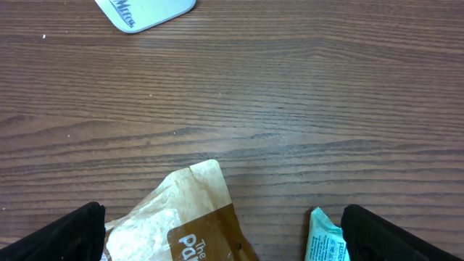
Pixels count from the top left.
Q: Measured only along the gripper's pointing direction, how far away from the fingertips is the brown packet at 179,227? Use centimetres.
A: 6.9 cm in the pointing direction.
Q: hand lined up w/ the brown packet at 179,227 to within 4 cm?
A: No
Q: What is the teal packet at 326,247's position relative to the fingertips, in the tool frame? Use centimetres.
A: Move 7.4 cm right, 8.5 cm down and 5.4 cm forward.
